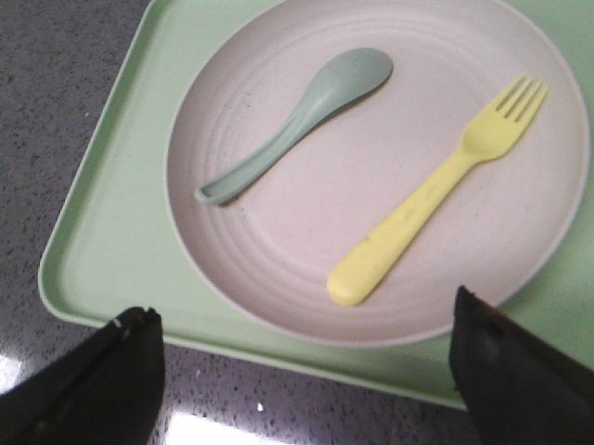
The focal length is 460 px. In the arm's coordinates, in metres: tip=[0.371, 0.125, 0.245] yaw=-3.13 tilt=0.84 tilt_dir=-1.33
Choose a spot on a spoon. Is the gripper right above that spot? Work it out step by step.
Spoon: pixel (359, 69)
Where the gripper would land: (369, 381)
Offset right in the picture ≈ 0.012 m (as if seen from straight overhead; perspective puts the point's pixel left of the landing spot)
Offset up in the picture ≈ 0.179 m
Picture right, in the arm's axes = (cos(yaw), sin(yaw)) = (cos(-3.13), sin(-3.13)) = (-1.000, -0.012)
Picture up, in the arm's axes = (-sin(yaw), cos(yaw)) = (0.012, -1.000)
Move = offset right × picture right + offset up × picture up = 0.012 × (-1.000, -0.012) + 0.179 × (0.012, -1.000) = (-0.010, -0.179) m
New position = tip + move = (0.371, 0.125) + (-0.010, -0.179) = (0.361, -0.054) m
Distance to move = √((-0.010)² + (-0.179)²) = 0.179 m
Lined up (within 0.02 m)? 0.179 ≥ 0.02, so no
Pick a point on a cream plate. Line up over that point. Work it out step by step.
Cream plate: pixel (266, 249)
Where the gripper would land: (369, 381)
Offset right in the picture ≈ -0.052 m
Offset up in the picture ≈ 0.074 m
Picture right, in the arm's axes = (cos(yaw), sin(yaw)) = (cos(-3.13), sin(-3.13)) = (-1.000, -0.012)
Picture up, in the arm's axes = (-sin(yaw), cos(yaw)) = (0.012, -1.000)
Move = offset right × picture right + offset up × picture up = -0.052 × (-1.000, -0.012) + 0.074 × (0.012, -1.000) = (0.053, -0.073) m
New position = tip + move = (0.371, 0.125) + (0.053, -0.073) = (0.424, 0.052) m
Distance to move = √(0.053² + (-0.073)²) = 0.090 m
Lined up before moving (within 0.02 m)? 0.090 ≥ 0.02, so no
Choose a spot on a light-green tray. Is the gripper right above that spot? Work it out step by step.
Light-green tray: pixel (114, 257)
Where the gripper would land: (369, 381)
Offset right in the picture ≈ -0.155 m
Offset up in the picture ≈ 0.082 m
Picture right, in the arm's axes = (cos(yaw), sin(yaw)) = (cos(-3.13), sin(-3.13)) = (-1.000, -0.012)
Picture up, in the arm's axes = (-sin(yaw), cos(yaw)) = (0.012, -1.000)
Move = offset right × picture right + offset up × picture up = -0.155 × (-1.000, -0.012) + 0.082 × (0.012, -1.000) = (0.156, -0.080) m
New position = tip + move = (0.371, 0.125) + (0.156, -0.080) = (0.527, 0.045) m
Distance to move = √(0.156² + (-0.080)²) = 0.175 m
Lined up (within 0.02 m)? 0.175 ≥ 0.02, so no
